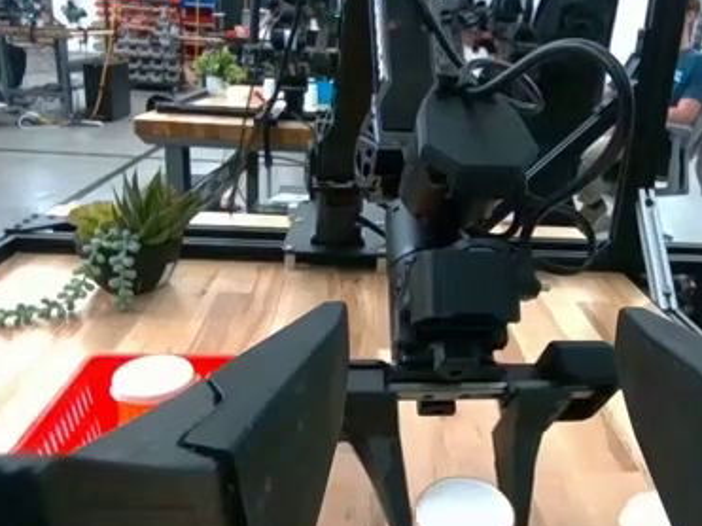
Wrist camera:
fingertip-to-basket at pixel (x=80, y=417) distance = 34.8cm
